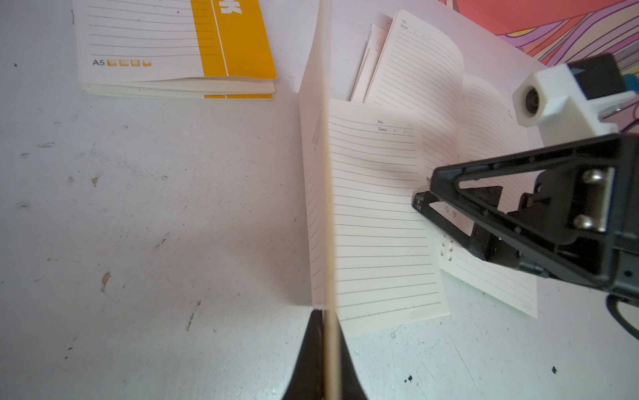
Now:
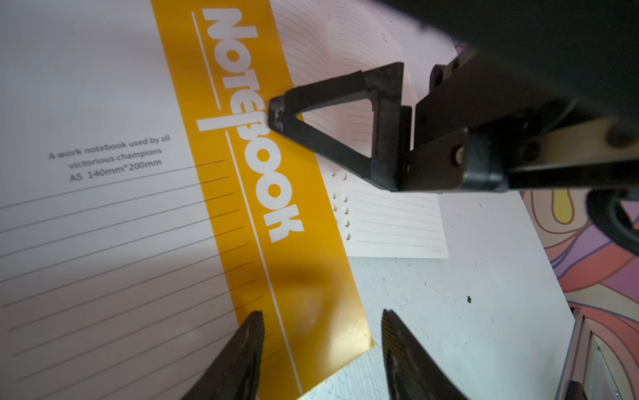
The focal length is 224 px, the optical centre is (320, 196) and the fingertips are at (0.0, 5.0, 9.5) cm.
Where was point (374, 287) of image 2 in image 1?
[461, 306]
